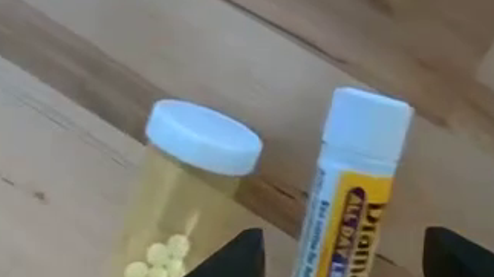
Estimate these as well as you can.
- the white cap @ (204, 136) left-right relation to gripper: left
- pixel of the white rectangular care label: not in view
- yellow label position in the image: (340, 247)
